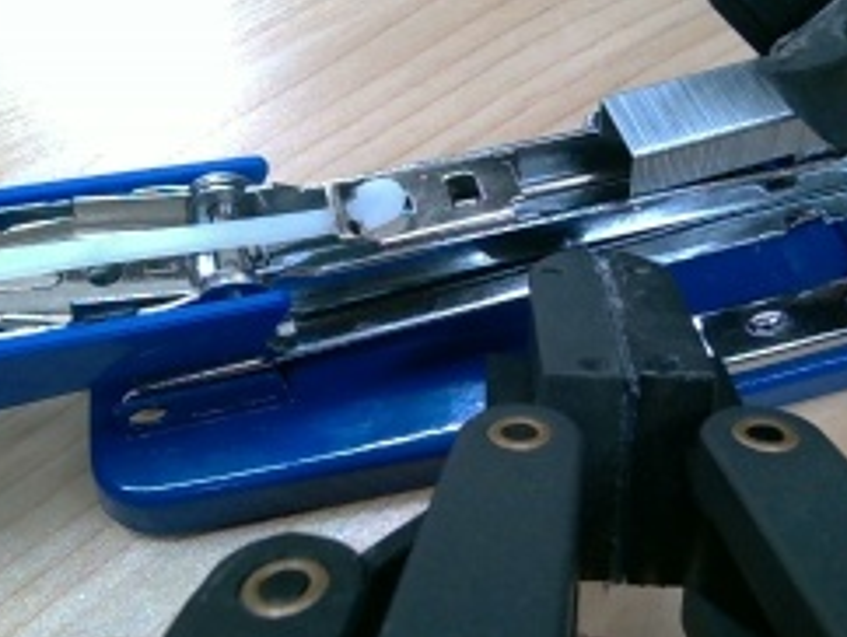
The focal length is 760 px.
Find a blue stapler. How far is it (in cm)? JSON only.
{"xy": [274, 316], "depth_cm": 9.2}
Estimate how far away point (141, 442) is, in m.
0.102
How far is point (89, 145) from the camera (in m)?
0.146
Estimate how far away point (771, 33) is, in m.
0.105
